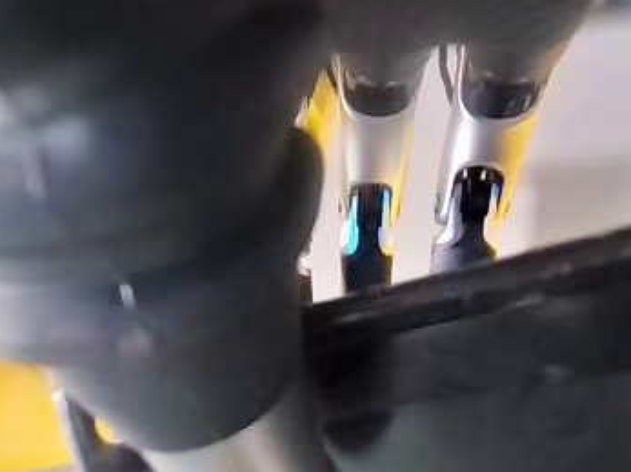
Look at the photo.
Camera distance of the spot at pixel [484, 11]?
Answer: 8.2 cm
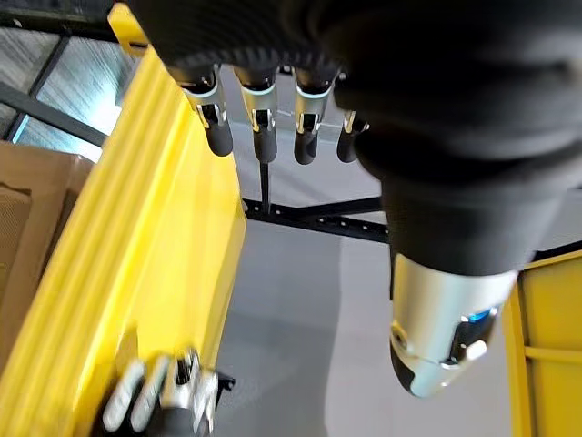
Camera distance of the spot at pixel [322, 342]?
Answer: 78.7 cm
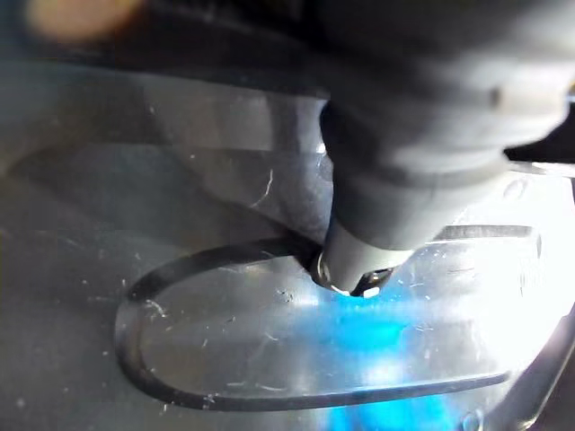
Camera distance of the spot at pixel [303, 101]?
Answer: 11.4 cm
